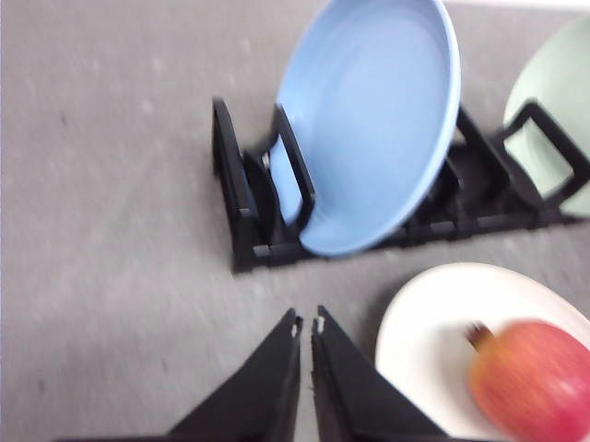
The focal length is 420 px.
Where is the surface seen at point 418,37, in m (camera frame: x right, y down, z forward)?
(0.075, -0.124, 0.285)

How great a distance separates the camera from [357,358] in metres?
0.095

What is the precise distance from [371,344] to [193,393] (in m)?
0.136

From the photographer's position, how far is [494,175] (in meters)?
0.370

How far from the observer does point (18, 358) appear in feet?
0.890

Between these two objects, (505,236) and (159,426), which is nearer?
(159,426)

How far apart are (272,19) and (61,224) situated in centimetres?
42.4

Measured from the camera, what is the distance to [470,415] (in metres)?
0.305

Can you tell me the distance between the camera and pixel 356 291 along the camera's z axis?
35.3cm

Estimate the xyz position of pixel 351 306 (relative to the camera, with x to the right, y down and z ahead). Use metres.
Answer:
(0.037, 0.071, 0.344)

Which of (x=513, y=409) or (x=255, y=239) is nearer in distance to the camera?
(x=513, y=409)

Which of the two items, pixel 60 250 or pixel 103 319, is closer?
pixel 103 319

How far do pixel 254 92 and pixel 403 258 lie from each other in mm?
263

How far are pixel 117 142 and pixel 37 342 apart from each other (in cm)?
20.0

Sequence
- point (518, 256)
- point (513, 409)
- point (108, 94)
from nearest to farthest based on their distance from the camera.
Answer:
1. point (513, 409)
2. point (518, 256)
3. point (108, 94)

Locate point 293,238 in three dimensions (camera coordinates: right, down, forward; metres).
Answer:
(-0.011, 0.015, 0.339)

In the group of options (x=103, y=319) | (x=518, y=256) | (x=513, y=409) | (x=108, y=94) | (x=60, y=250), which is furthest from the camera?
(x=108, y=94)

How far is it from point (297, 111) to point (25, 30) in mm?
352

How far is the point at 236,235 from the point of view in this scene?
0.987 ft

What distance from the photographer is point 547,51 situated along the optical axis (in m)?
0.448

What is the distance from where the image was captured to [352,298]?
13.69 inches

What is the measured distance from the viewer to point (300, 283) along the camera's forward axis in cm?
34.7

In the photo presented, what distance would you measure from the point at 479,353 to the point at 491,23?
2.055 feet
